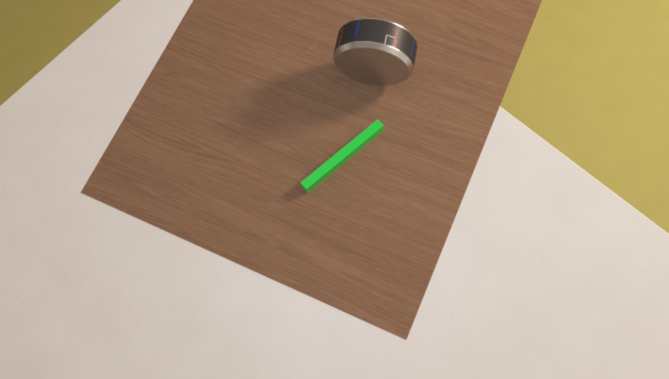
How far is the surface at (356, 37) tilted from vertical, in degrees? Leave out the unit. 66
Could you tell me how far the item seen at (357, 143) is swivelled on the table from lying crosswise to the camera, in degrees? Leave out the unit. 40
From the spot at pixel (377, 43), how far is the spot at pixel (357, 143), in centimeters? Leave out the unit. 10.6
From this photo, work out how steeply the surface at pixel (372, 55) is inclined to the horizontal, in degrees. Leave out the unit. 90
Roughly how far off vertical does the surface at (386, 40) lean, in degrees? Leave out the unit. 72
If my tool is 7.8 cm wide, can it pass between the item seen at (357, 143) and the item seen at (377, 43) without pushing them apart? No.
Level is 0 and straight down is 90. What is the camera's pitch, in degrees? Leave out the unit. 73
